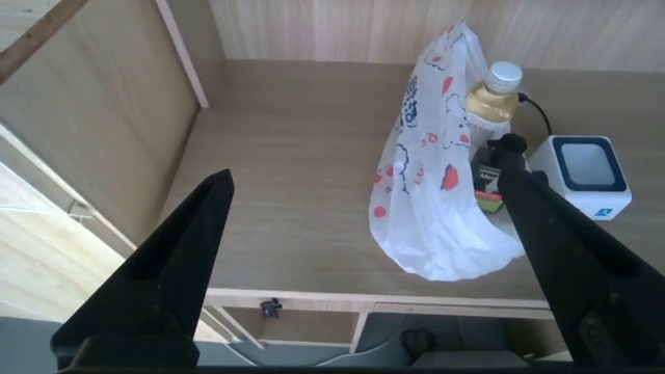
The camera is 0.429 m above the work surface.
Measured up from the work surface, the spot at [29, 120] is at 0.205 m.
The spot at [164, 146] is 0.026 m above the work surface.
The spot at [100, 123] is 0.143 m above the work surface.
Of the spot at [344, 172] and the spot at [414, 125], the spot at [414, 125] is higher.
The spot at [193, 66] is 0.085 m above the work surface.
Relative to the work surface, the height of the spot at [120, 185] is 0.066 m.
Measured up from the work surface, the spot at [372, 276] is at 0.000 m.
